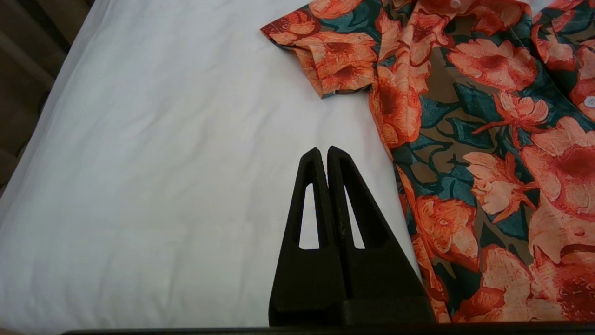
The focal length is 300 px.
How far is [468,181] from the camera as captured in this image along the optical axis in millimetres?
302

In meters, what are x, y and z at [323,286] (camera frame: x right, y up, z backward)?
(0.006, -0.028, -0.074)

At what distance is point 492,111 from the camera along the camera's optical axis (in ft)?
1.08

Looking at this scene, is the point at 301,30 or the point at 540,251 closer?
the point at 540,251

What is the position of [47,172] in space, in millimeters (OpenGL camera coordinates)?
(-289, 1, -344)

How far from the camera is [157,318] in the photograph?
0.27 metres

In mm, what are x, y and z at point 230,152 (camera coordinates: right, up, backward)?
(-77, 23, -340)

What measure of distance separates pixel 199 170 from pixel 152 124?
94 millimetres

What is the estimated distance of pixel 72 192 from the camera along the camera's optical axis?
33.0cm

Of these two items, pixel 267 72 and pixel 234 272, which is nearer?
pixel 234 272

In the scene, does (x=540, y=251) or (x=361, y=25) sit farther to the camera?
(x=361, y=25)

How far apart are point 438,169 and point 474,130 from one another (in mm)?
65

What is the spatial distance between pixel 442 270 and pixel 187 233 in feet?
0.81

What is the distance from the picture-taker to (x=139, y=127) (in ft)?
1.20

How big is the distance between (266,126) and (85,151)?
217 millimetres

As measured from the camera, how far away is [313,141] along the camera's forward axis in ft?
1.11

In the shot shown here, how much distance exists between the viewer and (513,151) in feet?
1.03

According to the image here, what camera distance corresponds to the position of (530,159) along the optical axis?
309mm

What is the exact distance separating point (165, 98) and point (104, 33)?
0.602 ft

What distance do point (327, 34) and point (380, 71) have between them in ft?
0.33

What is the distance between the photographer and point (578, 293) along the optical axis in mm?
266
